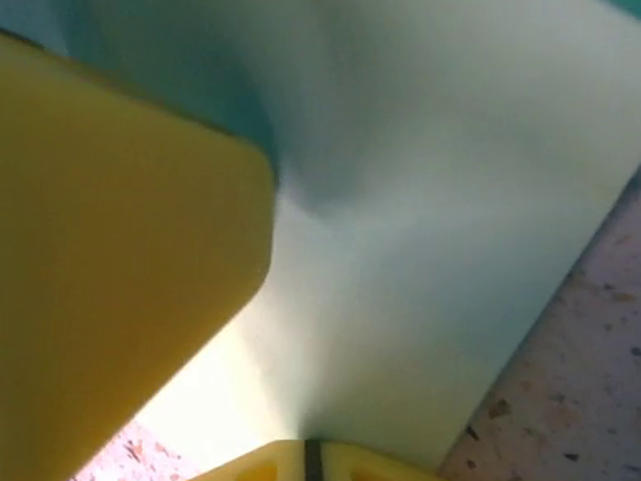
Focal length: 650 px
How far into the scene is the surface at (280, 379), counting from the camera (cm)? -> 9.2 centimetres.
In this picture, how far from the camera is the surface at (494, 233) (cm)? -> 6.8 centimetres.
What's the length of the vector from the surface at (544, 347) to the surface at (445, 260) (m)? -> 0.014 metres.
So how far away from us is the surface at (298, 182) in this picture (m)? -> 0.078 metres.
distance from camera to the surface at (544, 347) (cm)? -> 6.9 centimetres.
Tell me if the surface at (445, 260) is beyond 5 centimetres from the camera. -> Yep.
